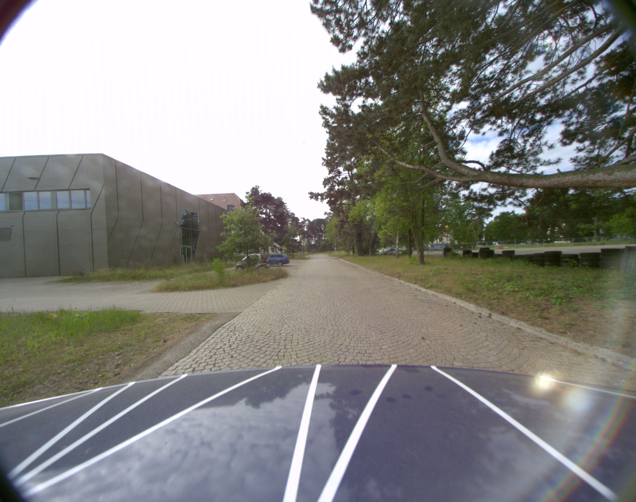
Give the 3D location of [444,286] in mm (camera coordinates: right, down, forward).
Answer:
(4648, 1217, 8292)

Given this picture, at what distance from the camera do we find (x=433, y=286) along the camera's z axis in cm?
845

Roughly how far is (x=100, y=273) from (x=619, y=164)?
27.3 meters

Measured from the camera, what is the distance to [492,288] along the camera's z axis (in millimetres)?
6923

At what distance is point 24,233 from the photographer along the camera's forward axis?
18266mm

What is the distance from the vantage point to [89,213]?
719 inches

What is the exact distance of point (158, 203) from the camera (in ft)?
80.6

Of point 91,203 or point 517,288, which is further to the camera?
point 91,203

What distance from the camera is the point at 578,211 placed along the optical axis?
8.95 metres

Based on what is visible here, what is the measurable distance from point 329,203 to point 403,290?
81.4 ft

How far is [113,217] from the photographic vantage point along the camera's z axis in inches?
751

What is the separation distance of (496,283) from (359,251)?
2483 centimetres

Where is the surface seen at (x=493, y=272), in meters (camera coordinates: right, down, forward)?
(8.07, 0.87, 10.34)

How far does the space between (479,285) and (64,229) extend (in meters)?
28.7

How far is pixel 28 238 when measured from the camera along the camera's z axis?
18331mm

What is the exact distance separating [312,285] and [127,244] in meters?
19.7

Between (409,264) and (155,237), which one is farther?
(155,237)

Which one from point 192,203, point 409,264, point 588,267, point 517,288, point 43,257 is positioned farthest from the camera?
point 192,203

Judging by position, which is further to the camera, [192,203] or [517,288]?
[192,203]

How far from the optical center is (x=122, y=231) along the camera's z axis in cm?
1981

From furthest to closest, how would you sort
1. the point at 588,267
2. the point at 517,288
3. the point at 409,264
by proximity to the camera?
the point at 409,264, the point at 588,267, the point at 517,288

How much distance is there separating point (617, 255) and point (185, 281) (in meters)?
18.9

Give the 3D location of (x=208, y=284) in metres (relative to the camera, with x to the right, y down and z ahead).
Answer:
(-5.32, 1.47, 10.70)
